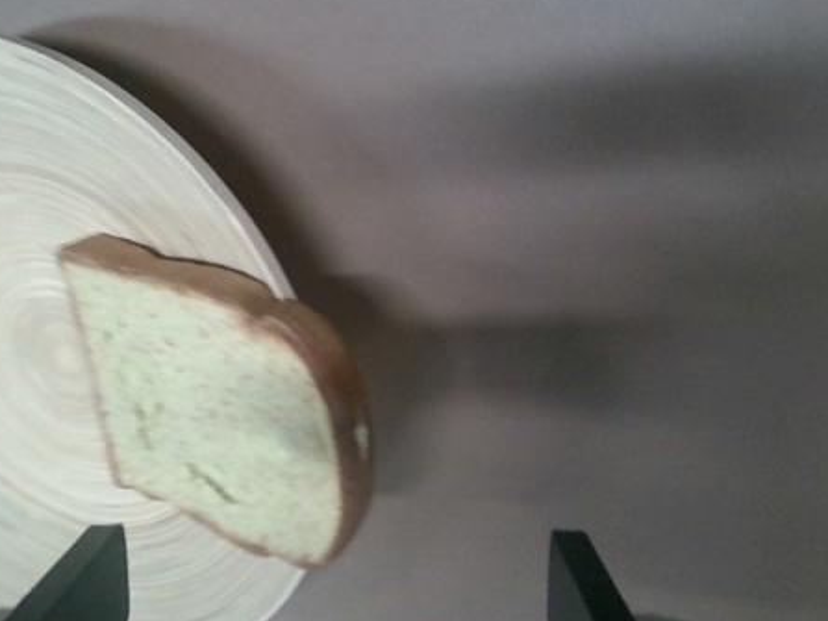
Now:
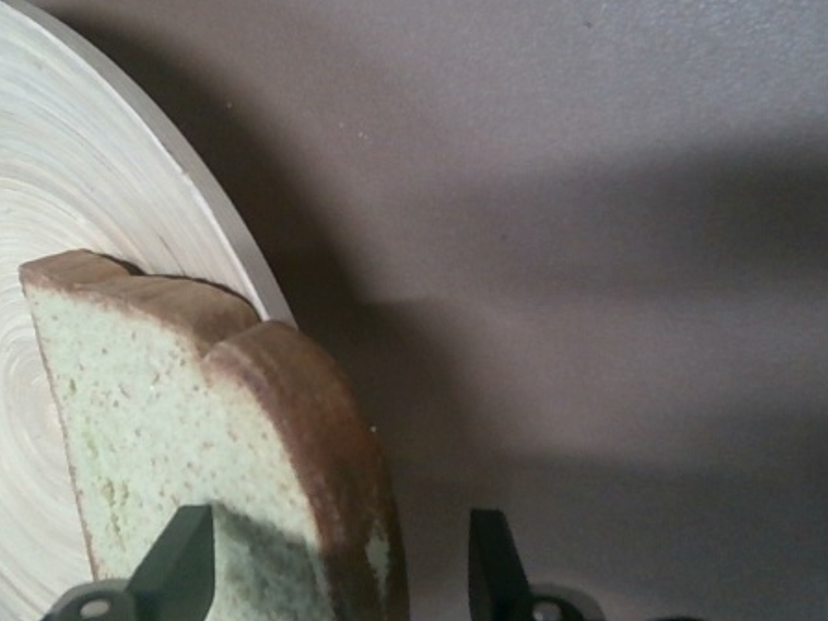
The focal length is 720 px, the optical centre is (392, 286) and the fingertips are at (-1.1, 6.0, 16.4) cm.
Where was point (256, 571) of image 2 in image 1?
[279, 451]
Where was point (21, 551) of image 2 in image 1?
[27, 463]
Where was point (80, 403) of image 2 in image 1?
[115, 349]
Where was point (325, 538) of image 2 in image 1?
[333, 426]
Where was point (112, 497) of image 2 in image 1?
[142, 414]
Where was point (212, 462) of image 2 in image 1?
[250, 387]
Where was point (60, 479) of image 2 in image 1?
[68, 404]
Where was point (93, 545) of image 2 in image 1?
[116, 451]
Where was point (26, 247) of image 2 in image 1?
[46, 228]
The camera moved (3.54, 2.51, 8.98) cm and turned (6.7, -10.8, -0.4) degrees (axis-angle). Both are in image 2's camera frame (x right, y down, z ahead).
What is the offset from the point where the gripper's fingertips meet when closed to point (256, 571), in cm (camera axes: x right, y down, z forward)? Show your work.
Match in image 1: (279, 451)
Lens distortion: small
Corrected for the turn = (279, 451) rotated by (-6.7, 10.8, 0.4) degrees = (413, 540)
Disparity in x = 413 − 256 = 157 px
Pixels from centre = 413 − 392 = 21 px
Depth = (focal length × move right − pixels from centre × move ahead) ÷ disparity = (720 × 3.54 − 21 × 8.98) ÷ 157 = (2548.8 − 188.58) ÷ 157 = 2360.22 ÷ 157 = 15.0 cm
Right of the camera = (x − centre x) × depth ÷ focal length = (256 − 392) × 15.0 ÷ 720 = -2.8 cm
Down from the camera = (y − centre y) × depth ÷ focal length = (571 − 286) × 15.0 ÷ 720 = 5.9 cm
Offset = (right, down, depth) − fingertips = (-2.8, 5.9, 15.0) − (-1.1, 6.0, 16.4) = (-1.7, -0.1, -1.4) cm
Between the fingers? yes
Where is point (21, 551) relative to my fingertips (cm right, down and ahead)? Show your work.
Match in image 1: (27, 463)
Lens distortion: small
Corrected for the turn = (27, 463) rotated by (-6.7, 10.8, 0.4) degrees = (174, 537)
Disparity in x = 174 − 21 = 153 px
Pixels from centre = 174 − 392 = -218 px
Depth = (focal length × move right − pixels from centre × move ahead) ÷ disparity = (720 × 3.54 − (-218) × 8.98) ÷ 153 = (2548.8 − (-1957.64)) ÷ 153 = 4506.44 ÷ 153 = 29.5 cm
Right of the camera ≈ -15.4 cm
Down from the camera ≈ 11.0 cm
Offset = (right, down, depth) − fingertips = (-15.4, 11.0, 29.5) − (-1.1, 6.0, 16.4) = (-14.3, 5.0, 13.1) cm
Between the fingers? no
